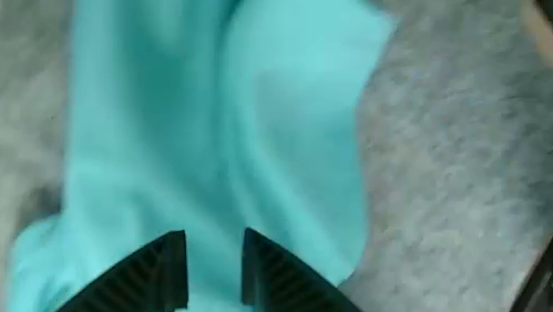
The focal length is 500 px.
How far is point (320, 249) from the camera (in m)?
0.210
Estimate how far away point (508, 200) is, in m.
0.203
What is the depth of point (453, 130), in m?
0.198
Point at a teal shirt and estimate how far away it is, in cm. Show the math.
Position in the image: (196, 59)
Edge pixels: (67, 132), (359, 168)
Size in the image = √((359 − 67)² + (168 − 132)²) = 294 px
Physical size ≈ 12.1 cm
Distance from the camera = focal length × physical size / size in the image = 500 × 12.1 / 294 = 20.6 cm
